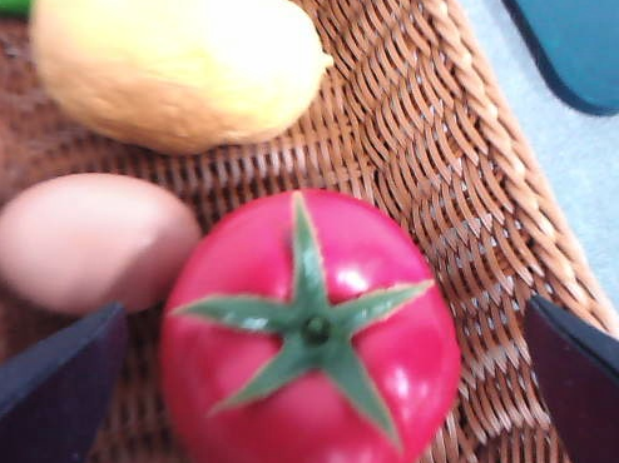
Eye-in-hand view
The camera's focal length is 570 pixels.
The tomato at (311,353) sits 1 cm from the gripper's fingertips.
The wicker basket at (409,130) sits 10 cm from the gripper's fingertips.
